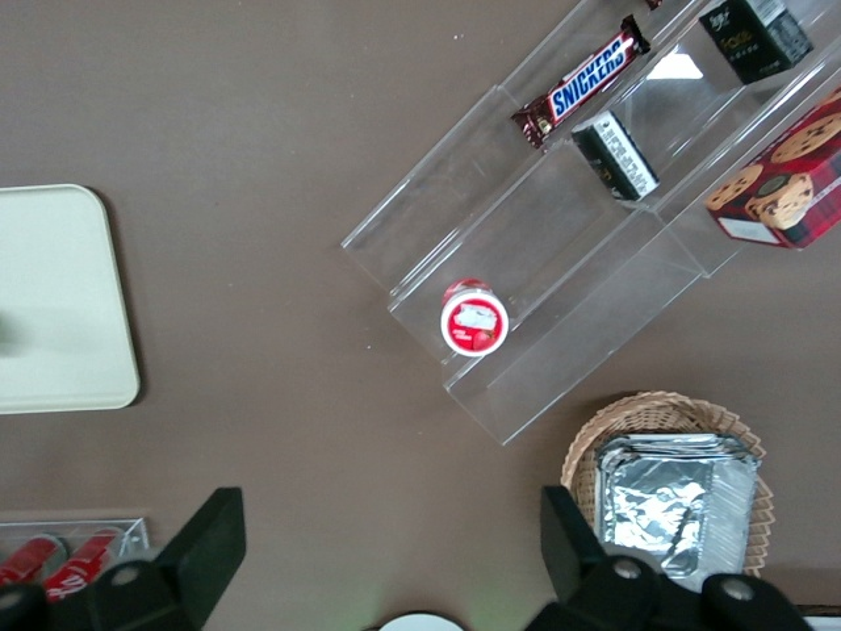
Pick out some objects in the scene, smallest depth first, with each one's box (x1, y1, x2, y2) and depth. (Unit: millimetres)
- red cookie box: [704, 87, 841, 248]; 323 mm
- small black box: [700, 0, 812, 84]; 389 mm
- chocolate bar: [572, 112, 658, 201]; 402 mm
- white red-labeled jar: [440, 279, 510, 358]; 409 mm
- clear acrylic shelf: [343, 0, 841, 444]; 437 mm
- chocolate bar: [511, 16, 650, 149]; 491 mm
- silver foil package: [595, 434, 760, 592]; 576 mm
- wicker basket: [561, 392, 774, 576]; 579 mm
- white tray: [0, 184, 139, 414]; 603 mm
- red soda can: [0, 534, 67, 586]; 628 mm
- clear acrylic shelf: [0, 518, 150, 560]; 646 mm

